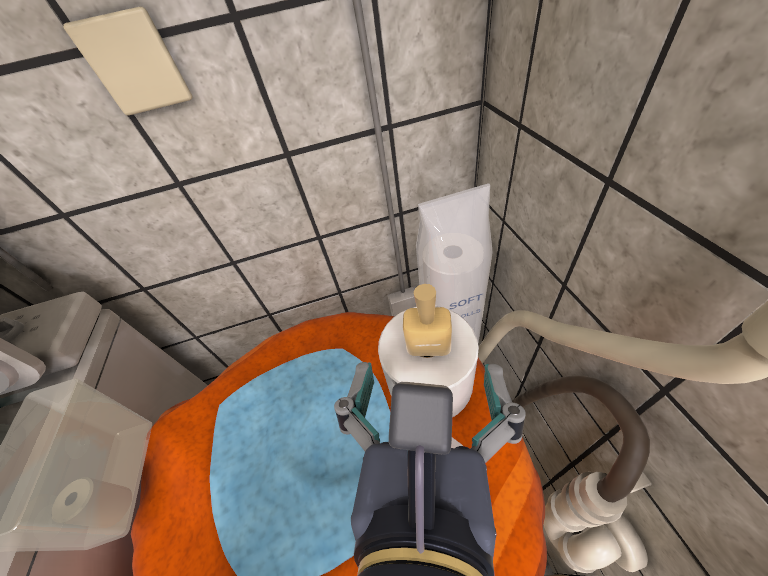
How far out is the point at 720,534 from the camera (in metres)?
0.304

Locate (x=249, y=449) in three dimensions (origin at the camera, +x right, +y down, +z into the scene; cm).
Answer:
(-18.0, 21.6, 42.3)

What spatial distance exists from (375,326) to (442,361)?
0.606 ft

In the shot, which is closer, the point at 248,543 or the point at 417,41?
the point at 248,543

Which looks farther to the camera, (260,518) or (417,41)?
(417,41)

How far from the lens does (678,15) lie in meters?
0.214

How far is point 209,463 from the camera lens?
411 millimetres

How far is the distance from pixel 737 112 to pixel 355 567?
49.5 centimetres

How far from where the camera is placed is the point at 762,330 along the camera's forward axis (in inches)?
5.71

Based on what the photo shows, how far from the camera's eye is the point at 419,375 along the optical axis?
357 millimetres

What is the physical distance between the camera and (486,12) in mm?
395

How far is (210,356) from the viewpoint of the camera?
700 mm

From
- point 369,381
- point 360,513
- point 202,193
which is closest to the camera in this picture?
point 360,513

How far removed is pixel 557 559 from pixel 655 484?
0.577 meters

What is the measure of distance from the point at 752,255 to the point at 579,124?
7.22 inches

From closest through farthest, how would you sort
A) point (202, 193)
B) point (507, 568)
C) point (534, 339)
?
1. point (507, 568)
2. point (202, 193)
3. point (534, 339)

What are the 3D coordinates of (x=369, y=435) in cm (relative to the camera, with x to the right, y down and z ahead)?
(-1.0, 10.0, 21.5)

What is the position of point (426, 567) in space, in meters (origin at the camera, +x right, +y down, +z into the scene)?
(0.018, 0.118, 0.134)

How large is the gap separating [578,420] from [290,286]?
54.0cm

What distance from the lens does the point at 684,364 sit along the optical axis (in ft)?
0.632

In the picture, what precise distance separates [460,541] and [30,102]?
55.1cm

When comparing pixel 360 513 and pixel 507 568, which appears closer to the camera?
pixel 360 513

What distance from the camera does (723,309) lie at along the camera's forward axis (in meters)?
0.242
